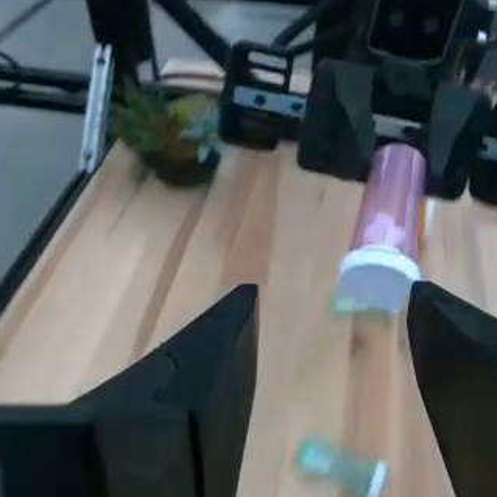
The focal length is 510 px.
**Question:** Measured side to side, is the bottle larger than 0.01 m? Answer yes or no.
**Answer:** Yes

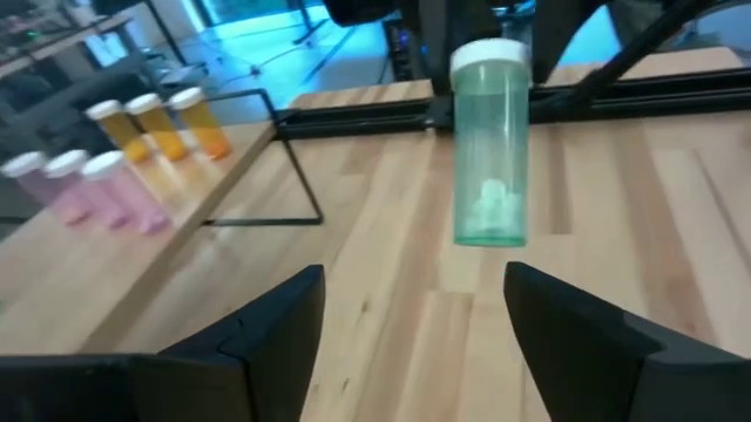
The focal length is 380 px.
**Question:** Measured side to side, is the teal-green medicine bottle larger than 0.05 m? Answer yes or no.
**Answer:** No

